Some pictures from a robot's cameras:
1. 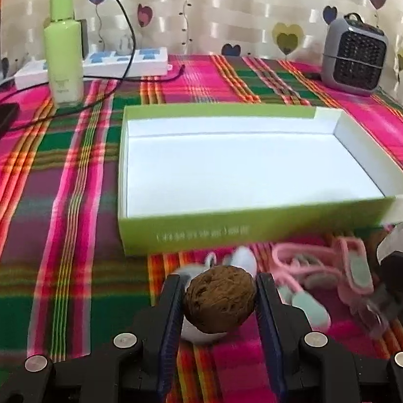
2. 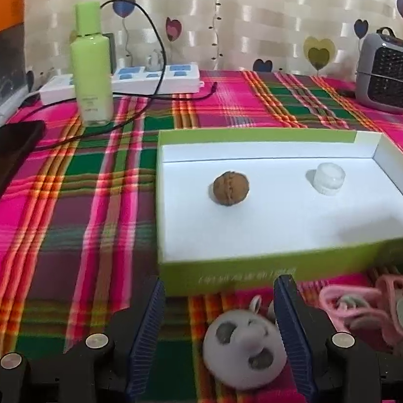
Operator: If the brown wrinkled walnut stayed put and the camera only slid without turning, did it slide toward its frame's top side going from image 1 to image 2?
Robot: no
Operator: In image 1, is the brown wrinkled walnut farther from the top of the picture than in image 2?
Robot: yes
